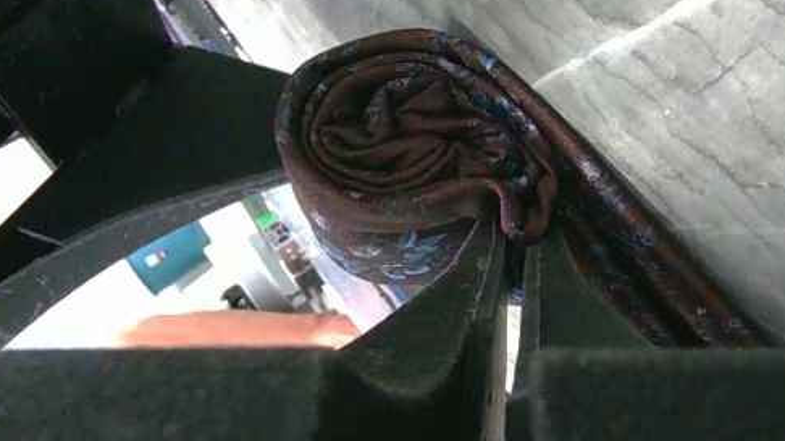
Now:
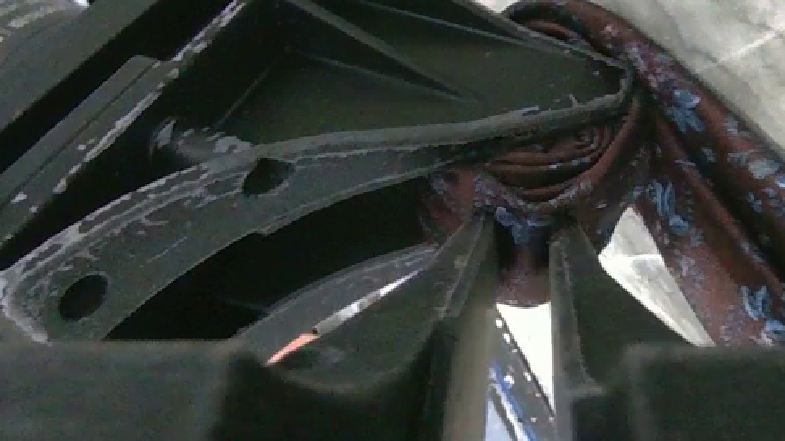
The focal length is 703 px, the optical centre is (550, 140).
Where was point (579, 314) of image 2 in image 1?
on the gripper
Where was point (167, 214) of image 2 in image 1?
moved
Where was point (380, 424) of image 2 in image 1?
on the gripper
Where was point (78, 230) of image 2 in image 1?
moved
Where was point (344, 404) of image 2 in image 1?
on the gripper
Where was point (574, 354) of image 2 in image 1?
on the gripper
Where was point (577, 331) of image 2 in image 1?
on the gripper
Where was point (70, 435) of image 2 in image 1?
on the gripper
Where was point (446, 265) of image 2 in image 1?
on the gripper
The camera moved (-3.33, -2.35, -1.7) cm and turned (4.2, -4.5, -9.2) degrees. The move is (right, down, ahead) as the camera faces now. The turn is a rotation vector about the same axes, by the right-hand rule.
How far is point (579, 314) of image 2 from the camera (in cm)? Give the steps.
In image 1: it moves with the camera, so can't triangulate
Depth by eye ≈ 9.0 cm
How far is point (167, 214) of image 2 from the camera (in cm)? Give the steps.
In image 1: it moved, so can't triangulate
Depth by eye ≈ 11.3 cm
